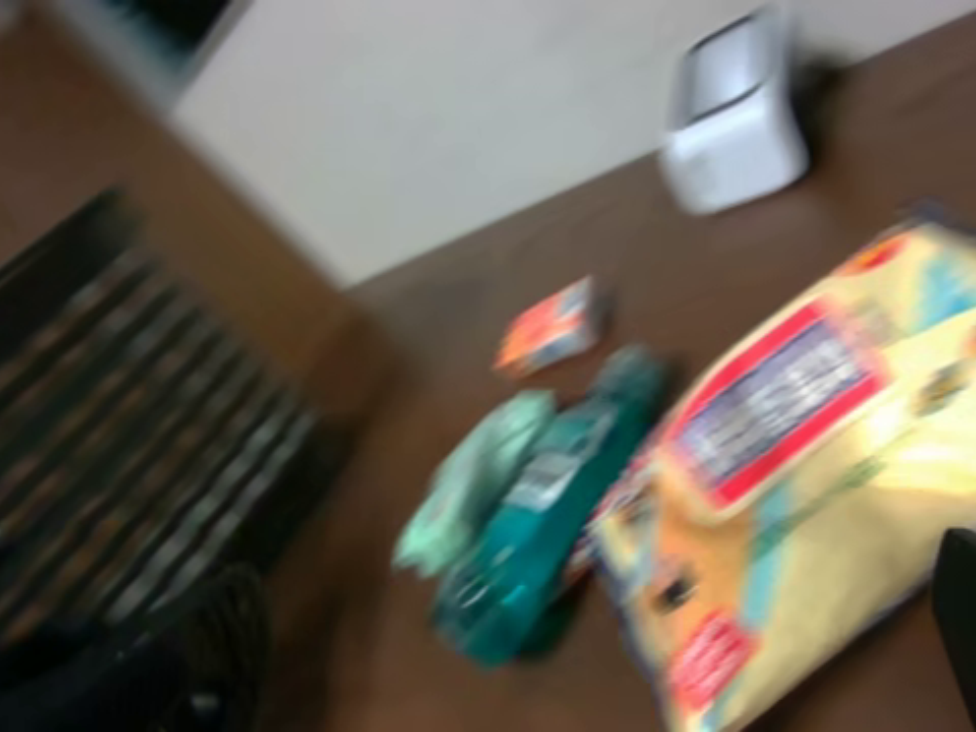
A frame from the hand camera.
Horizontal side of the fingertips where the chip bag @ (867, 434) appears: right
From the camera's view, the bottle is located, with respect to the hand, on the left.
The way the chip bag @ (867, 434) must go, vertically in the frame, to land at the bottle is down.
